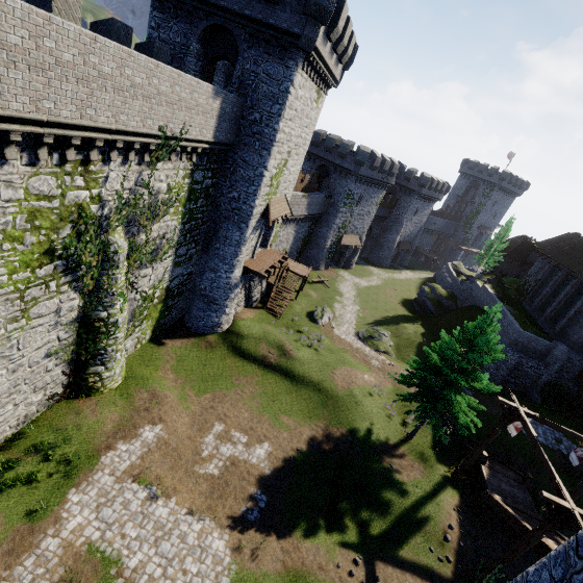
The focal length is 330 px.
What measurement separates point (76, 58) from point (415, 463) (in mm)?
25852

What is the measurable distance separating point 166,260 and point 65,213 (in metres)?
8.53

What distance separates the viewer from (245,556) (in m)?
13.8

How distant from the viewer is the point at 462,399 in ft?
63.9

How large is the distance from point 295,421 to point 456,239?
7263 cm

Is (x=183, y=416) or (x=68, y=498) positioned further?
(x=183, y=416)

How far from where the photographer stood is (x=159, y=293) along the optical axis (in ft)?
71.3

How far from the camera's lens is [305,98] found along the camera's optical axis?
75.5 feet

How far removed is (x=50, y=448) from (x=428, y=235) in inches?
2957

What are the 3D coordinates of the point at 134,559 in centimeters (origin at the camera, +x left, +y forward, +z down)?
(594, 1229, 1017)

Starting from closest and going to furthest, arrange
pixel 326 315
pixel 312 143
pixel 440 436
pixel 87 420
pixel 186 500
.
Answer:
pixel 186 500 → pixel 87 420 → pixel 440 436 → pixel 326 315 → pixel 312 143

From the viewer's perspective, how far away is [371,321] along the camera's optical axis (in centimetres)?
4043

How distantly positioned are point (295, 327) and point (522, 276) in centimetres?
3903

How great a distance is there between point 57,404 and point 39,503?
189 inches

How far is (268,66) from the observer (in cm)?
1960

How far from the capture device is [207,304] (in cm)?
2546

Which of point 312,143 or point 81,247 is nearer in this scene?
point 81,247

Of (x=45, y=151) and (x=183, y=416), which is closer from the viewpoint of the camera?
(x=45, y=151)

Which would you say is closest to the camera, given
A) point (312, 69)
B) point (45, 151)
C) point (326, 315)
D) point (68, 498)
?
point (45, 151)

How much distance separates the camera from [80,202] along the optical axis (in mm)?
12681

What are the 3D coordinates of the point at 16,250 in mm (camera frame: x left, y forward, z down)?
(9193, 11005, -1359)

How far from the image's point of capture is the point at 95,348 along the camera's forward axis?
16316 mm

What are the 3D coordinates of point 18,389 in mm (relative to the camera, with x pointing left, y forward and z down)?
(11424, 13648, 4126)
